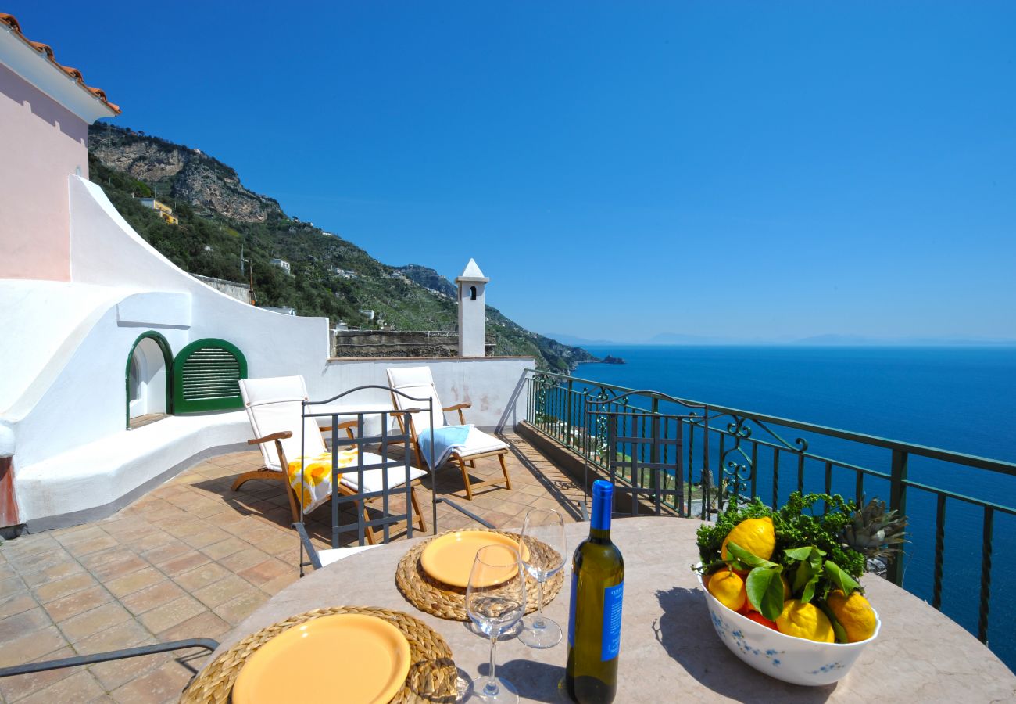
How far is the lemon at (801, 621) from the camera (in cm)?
73.9
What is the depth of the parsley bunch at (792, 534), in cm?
80.4
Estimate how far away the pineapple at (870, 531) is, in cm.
83.3
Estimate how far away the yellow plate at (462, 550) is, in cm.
126.6
